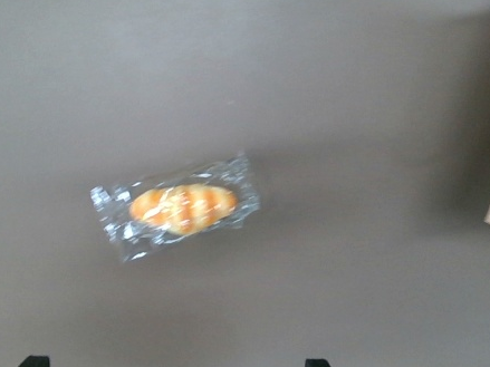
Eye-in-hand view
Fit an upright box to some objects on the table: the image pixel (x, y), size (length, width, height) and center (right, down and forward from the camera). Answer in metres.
- plastic wrapped bread: [146, 215], [0.203, 0.100, 0.030], [-0.085, 0.034, 0.545] m

